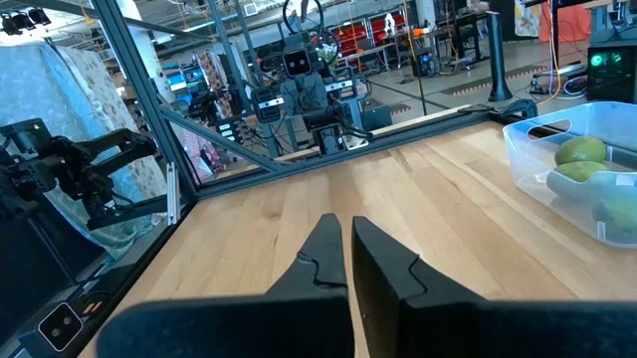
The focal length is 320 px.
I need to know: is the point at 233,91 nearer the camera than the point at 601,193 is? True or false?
false
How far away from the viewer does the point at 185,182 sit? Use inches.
30.6
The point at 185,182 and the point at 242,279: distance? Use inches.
17.0
